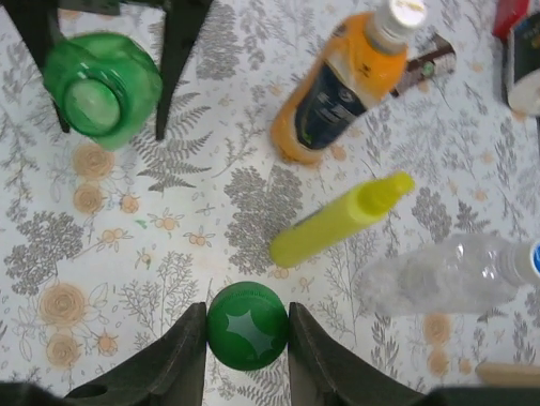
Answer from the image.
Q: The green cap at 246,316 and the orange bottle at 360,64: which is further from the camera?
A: orange bottle
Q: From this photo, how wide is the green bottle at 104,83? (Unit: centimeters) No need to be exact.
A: 6
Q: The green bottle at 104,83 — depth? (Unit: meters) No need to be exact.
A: 0.19
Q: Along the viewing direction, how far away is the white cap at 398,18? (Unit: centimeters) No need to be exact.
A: 28
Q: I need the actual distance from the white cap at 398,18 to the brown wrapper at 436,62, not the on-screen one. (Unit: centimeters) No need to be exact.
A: 32
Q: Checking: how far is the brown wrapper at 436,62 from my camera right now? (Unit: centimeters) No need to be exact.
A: 55
